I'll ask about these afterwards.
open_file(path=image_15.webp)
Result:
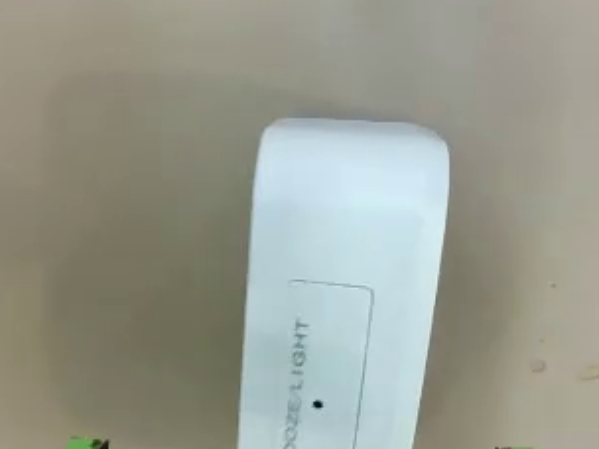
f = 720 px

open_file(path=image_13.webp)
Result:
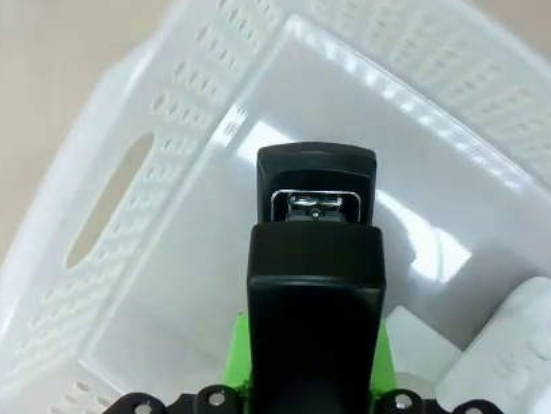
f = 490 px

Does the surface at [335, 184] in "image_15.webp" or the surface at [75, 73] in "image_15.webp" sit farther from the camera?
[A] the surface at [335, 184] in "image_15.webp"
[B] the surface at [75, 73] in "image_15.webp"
B
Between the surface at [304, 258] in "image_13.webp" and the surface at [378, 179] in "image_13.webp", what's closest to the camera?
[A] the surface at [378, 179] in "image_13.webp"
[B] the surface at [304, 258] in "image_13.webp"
B
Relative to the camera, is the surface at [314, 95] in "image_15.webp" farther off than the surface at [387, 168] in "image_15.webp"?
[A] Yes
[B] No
A
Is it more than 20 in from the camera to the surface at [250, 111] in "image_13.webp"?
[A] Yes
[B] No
B
